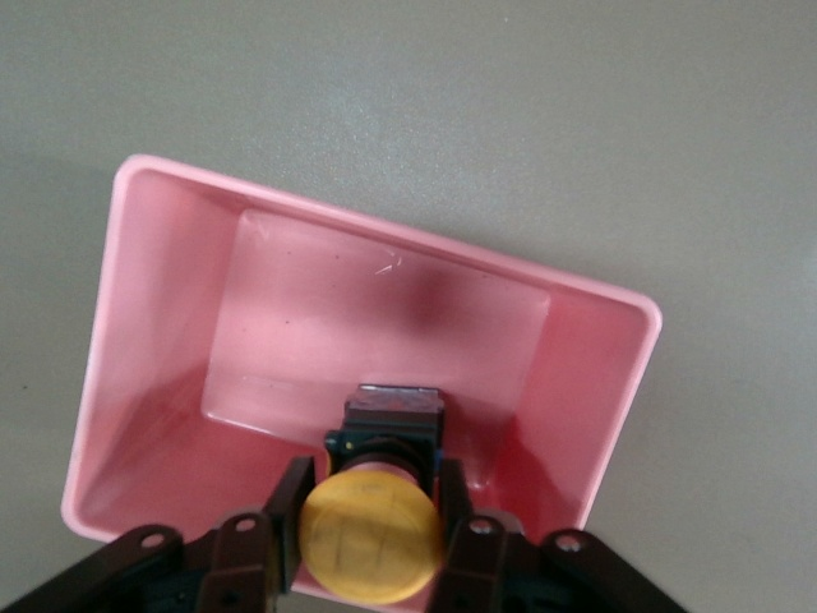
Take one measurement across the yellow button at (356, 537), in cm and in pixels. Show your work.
Real size ≈ 3.7 cm
Edges: (299, 537), (441, 537)
Apparent size = 441 - 299 = 142 px
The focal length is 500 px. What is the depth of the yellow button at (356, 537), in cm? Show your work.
Distance = focal length * real size / apparent size = 500 * 3.7 / 142 = 13.0 cm
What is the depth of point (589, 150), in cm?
18.7
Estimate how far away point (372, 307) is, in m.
0.197
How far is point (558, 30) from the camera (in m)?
0.180
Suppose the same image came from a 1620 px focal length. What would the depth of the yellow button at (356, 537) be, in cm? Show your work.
Distance = focal length * real size / apparent size = 1620 * 3.7 / 142 = 42.2 cm
